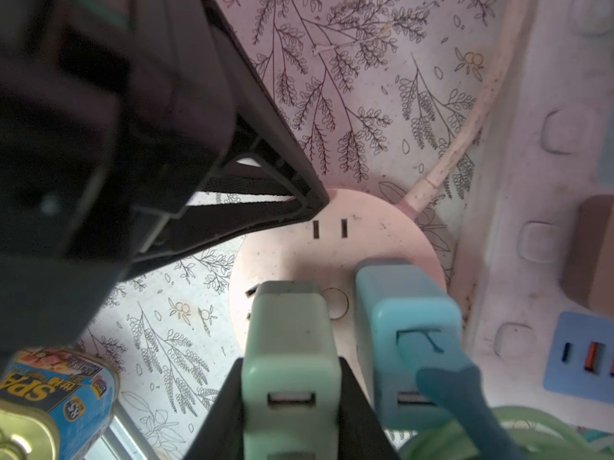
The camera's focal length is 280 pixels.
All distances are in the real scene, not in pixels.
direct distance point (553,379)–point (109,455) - 25.6 centimetres
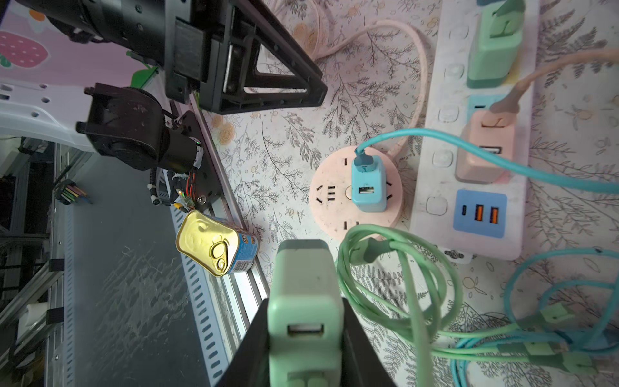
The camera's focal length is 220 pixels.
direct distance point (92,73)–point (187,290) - 51.6 centimetres
